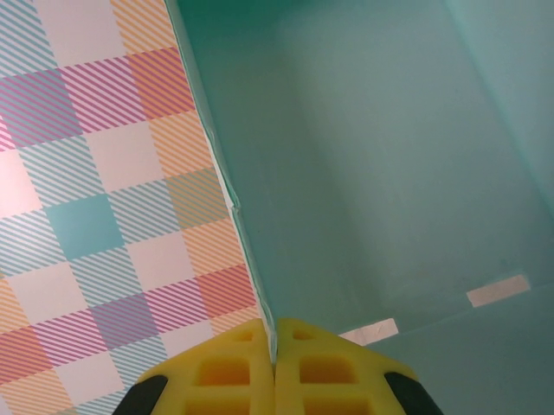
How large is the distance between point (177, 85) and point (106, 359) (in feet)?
1.549

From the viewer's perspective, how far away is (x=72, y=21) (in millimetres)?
432

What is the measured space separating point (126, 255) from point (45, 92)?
0.256 m

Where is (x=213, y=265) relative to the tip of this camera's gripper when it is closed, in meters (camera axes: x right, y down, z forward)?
(-0.100, 0.062, 0.481)

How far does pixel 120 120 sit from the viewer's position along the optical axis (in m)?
0.477

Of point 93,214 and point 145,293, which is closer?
point 93,214

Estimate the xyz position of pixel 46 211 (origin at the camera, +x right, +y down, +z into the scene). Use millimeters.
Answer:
(-329, 4, 490)

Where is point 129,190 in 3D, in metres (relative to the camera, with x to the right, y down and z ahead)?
(-0.214, -0.027, 0.508)

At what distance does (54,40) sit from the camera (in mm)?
433

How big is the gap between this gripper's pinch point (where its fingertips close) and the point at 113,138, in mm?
470

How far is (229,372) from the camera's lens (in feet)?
0.238

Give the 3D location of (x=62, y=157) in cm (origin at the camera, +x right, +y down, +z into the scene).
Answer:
(-29.5, -7.2, 47.5)

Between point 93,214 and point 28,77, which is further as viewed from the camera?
point 93,214

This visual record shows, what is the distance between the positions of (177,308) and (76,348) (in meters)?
0.177

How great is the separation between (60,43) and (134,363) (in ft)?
1.689

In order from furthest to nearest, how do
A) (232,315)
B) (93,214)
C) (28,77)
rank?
(232,315) → (93,214) → (28,77)

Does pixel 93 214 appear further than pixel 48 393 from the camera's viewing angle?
No

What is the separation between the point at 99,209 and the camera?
1.662ft

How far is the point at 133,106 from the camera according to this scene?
476 mm

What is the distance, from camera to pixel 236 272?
0.588 metres

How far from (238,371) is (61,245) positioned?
0.536 meters

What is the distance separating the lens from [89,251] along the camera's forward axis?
52.1 cm

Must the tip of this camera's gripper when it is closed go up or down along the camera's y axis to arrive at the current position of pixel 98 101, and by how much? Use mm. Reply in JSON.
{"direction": "up", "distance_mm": 183}

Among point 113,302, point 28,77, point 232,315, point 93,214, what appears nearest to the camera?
point 28,77

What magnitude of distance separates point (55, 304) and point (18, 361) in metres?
0.121

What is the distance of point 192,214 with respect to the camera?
1.773 feet
